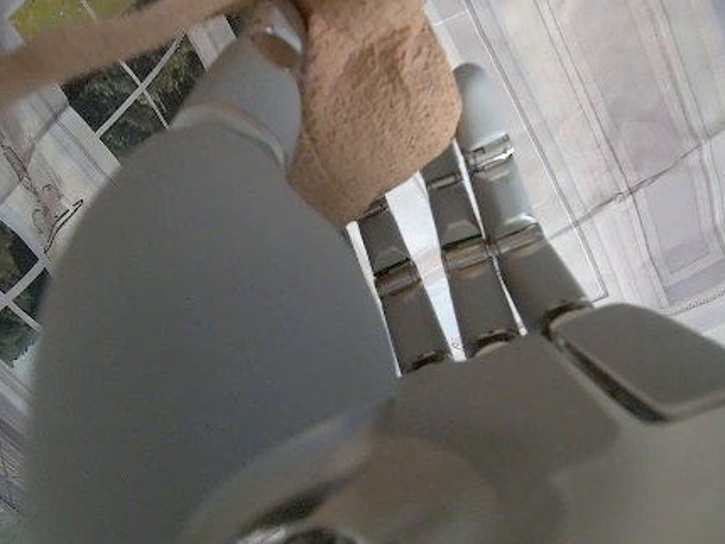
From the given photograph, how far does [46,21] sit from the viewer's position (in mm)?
398

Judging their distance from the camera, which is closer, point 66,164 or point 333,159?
point 333,159

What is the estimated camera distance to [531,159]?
0.32 meters

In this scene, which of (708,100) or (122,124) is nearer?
(708,100)

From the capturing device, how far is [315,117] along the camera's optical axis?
0.11m

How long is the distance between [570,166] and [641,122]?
60 mm

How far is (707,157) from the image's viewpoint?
30.2cm

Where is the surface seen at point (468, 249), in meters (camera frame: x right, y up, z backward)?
(0.035, 0.007, -0.120)

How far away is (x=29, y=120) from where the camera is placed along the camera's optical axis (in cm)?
42.8

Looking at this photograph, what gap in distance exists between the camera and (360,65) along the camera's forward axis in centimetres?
10.2

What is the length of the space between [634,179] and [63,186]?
1.923 ft

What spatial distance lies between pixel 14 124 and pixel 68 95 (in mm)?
83

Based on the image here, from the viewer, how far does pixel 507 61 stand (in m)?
0.30

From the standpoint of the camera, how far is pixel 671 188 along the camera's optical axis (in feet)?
1.03

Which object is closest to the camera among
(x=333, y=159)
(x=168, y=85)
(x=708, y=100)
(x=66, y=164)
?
(x=333, y=159)

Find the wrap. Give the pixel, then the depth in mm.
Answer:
(360, 83), 103 mm

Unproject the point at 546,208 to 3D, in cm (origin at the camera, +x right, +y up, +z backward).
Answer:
(16.7, 5.2, -33.1)

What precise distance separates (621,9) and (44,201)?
60.2 cm
